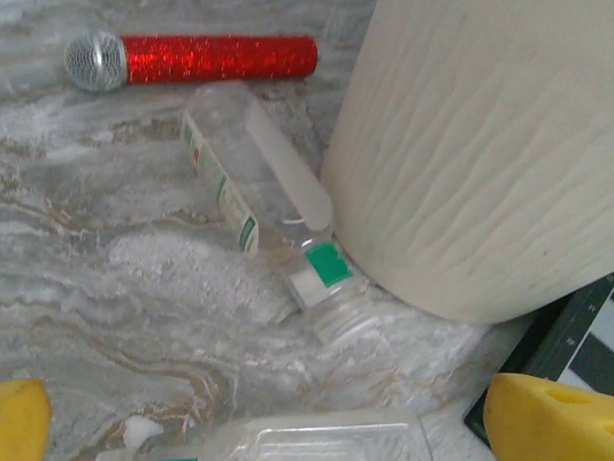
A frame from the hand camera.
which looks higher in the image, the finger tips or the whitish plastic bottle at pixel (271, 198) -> The whitish plastic bottle at pixel (271, 198).
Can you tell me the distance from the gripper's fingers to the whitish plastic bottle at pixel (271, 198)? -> About 8.4 inches.
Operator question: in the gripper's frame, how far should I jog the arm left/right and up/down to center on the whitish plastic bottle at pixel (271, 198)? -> Right by 0.2 inches, down by 1.4 inches.
